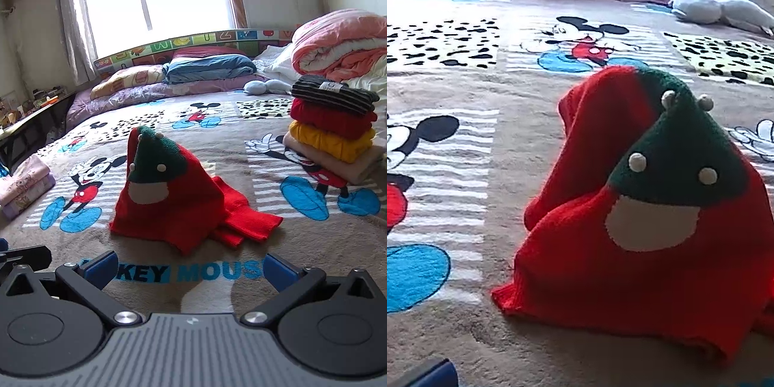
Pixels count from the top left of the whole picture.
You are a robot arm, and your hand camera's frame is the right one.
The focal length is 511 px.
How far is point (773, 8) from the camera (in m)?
1.24
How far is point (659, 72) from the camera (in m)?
0.34
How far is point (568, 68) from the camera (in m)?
0.77
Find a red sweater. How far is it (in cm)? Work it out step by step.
Position in the image: (655, 243)
Endpoints: (669, 339), (715, 125)
Apparent span = sqrt((715 - 669)^2 + (339 - 125)^2) = 219 px
Actual span: about 15.6 cm
Depth = focal length * actual span / apparent span = 511 * 15.6 / 219 = 36.4 cm
